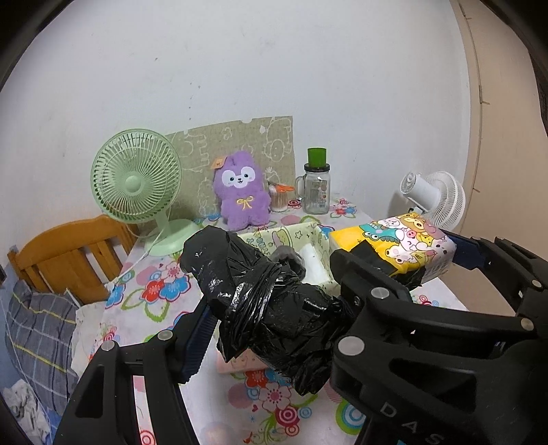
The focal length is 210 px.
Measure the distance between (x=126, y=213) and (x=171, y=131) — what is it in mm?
287

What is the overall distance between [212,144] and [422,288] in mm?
642

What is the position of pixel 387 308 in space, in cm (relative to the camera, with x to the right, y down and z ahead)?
(3.6, 2.3, 6.0)

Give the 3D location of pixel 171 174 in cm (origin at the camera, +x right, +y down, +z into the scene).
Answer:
(-22.3, -13.9, 39.2)

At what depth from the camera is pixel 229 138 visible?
55.9 cm

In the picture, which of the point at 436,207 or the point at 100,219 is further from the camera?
the point at 436,207

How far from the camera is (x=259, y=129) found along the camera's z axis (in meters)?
0.566

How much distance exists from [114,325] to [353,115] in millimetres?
891

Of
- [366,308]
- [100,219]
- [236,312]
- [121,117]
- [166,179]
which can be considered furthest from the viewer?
[100,219]

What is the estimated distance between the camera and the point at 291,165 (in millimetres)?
649

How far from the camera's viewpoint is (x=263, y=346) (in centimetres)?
8.6

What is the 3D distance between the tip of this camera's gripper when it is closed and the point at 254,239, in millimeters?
232

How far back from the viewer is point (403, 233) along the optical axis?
0.376 ft

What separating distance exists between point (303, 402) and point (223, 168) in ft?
1.819

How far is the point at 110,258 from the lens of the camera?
595mm

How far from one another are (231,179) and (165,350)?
52.2 centimetres

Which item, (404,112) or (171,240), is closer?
(171,240)

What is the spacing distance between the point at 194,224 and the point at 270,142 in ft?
1.098

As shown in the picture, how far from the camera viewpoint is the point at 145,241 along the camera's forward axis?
0.529 meters

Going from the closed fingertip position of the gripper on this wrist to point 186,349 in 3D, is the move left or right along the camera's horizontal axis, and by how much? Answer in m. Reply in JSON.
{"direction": "left", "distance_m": 0.033}

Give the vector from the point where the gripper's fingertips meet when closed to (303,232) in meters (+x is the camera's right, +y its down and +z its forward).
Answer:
(0.049, -0.047, 0.242)

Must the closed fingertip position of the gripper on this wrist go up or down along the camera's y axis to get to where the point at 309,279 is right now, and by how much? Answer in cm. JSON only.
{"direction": "down", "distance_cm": 2.7}

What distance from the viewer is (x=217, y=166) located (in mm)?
548

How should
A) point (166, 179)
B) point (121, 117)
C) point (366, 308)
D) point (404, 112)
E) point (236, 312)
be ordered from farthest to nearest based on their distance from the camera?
point (404, 112) > point (121, 117) > point (166, 179) > point (236, 312) > point (366, 308)

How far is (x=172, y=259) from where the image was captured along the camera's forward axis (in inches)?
18.69

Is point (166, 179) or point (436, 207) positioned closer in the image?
point (166, 179)

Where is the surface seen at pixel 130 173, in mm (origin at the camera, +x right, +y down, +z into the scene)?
(-290, -132, 331)
